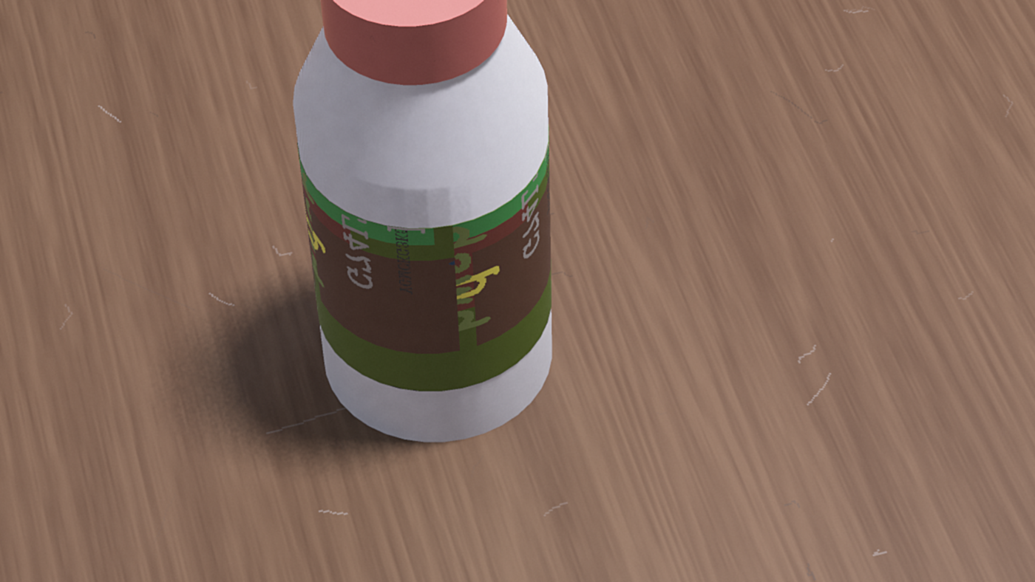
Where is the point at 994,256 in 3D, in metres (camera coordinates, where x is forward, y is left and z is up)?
(0.511, -0.092, 0.007)

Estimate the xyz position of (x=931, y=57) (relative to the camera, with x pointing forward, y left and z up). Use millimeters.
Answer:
(546, -85, 48)

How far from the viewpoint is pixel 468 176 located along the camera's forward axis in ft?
1.42

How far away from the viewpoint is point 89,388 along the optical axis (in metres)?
0.49

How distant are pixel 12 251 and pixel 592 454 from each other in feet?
0.40

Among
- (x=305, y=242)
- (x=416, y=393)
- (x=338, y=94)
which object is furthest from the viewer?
(x=305, y=242)

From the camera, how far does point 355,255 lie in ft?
1.48

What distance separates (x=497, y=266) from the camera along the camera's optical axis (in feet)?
1.49

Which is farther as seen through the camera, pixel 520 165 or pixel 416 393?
pixel 416 393

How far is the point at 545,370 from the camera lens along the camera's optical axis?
1.615ft

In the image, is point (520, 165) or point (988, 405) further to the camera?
point (988, 405)

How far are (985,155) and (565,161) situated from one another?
83 mm

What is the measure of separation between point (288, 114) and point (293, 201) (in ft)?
0.08

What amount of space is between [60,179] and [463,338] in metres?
0.11

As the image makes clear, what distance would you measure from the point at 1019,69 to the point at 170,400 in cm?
18.6

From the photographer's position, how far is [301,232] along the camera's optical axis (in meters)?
0.52

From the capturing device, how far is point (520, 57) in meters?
0.44

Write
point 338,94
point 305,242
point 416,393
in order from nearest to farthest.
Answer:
point 338,94, point 416,393, point 305,242

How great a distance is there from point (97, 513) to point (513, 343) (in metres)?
0.08

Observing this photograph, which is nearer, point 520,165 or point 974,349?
point 520,165

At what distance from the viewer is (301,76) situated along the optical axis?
0.45 metres

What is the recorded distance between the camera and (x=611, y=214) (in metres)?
0.52

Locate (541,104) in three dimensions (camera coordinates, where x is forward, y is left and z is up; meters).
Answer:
(0.443, -0.004, 0.031)
